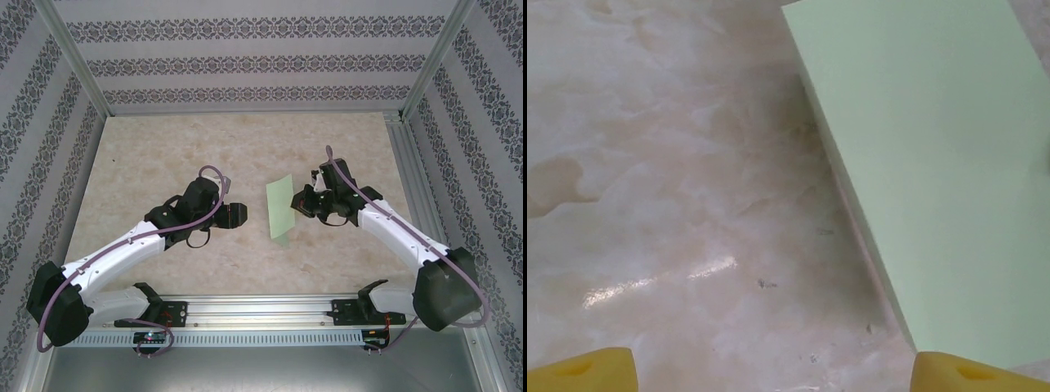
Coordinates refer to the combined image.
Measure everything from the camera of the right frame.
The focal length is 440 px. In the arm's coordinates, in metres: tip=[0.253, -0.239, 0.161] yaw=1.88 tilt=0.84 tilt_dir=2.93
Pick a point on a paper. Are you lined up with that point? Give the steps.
Paper: pixel (946, 153)
Where the gripper would land, going straight down: (629, 339)
Gap right in the picture ≈ 0.114 m
Gap up in the picture ≈ 0.087 m
Picture right, in the arm's axes = (cos(yaw), sin(yaw)) = (cos(1.88), sin(1.88)) = (-0.304, 0.953)
Picture up, in the arm's axes = (-sin(yaw), cos(yaw)) = (-0.953, -0.304)
Move = gap right × picture right + gap up × picture up = 0.114 × (-0.304, 0.953) + 0.087 × (-0.953, -0.304) = (-0.118, 0.082) m
Target = tip + move = (0.253, -0.239) + (-0.118, 0.082) = (0.135, -0.157) m
Length of the move = √((-0.118)² + 0.082²) = 0.144 m
Lined up (within 0.02 m)? 0.144 ≥ 0.02, so no
